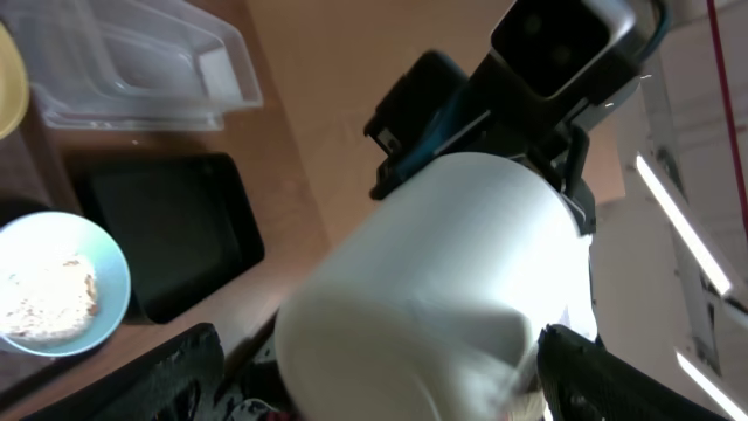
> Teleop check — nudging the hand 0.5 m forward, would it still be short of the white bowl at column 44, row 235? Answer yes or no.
no
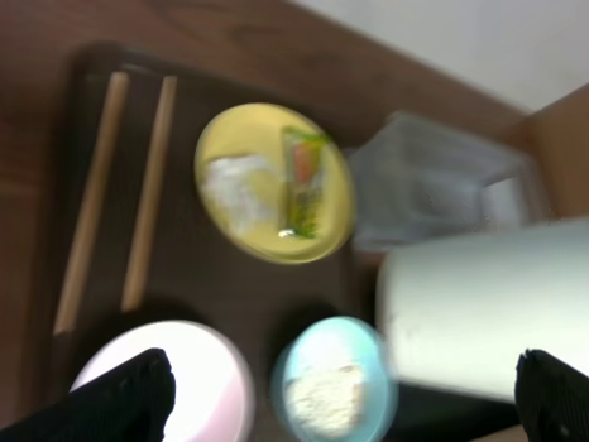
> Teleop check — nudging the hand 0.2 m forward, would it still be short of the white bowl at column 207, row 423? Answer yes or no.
no
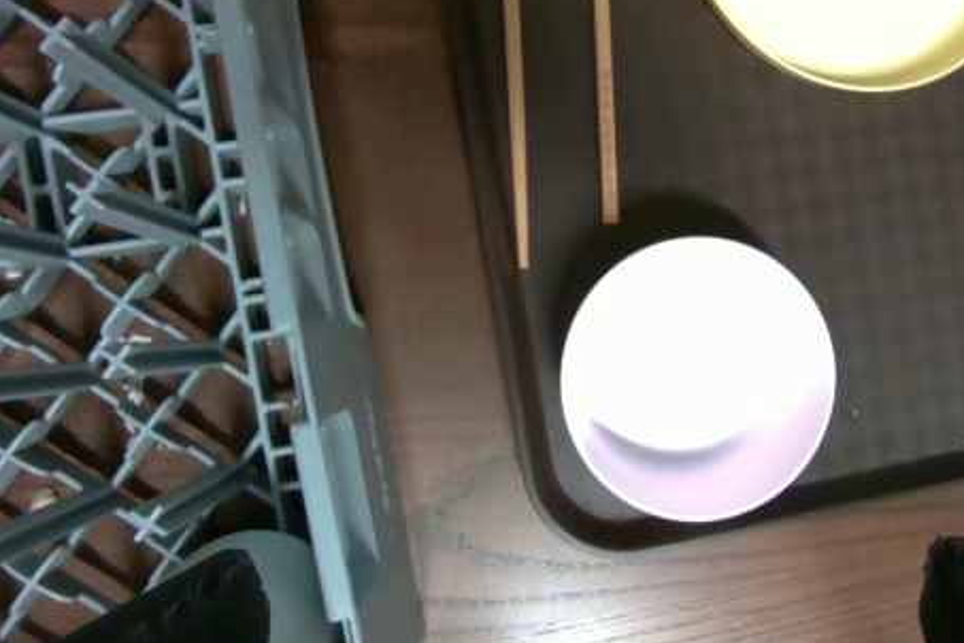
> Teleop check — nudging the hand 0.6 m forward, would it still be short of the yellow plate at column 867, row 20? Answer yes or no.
no
